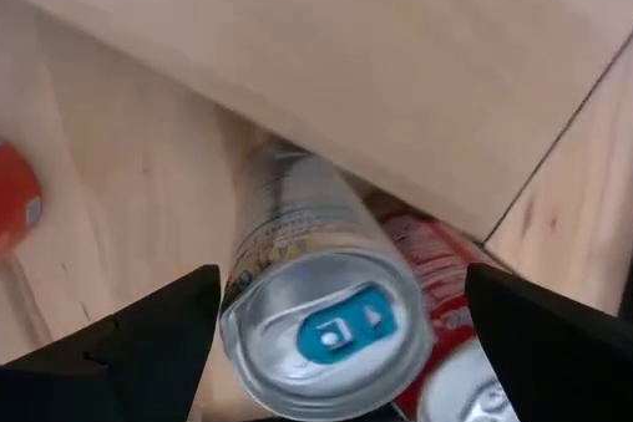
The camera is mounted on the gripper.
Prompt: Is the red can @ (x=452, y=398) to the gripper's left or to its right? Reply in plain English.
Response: With respect to the fingers, the red can @ (x=452, y=398) is located on the right.

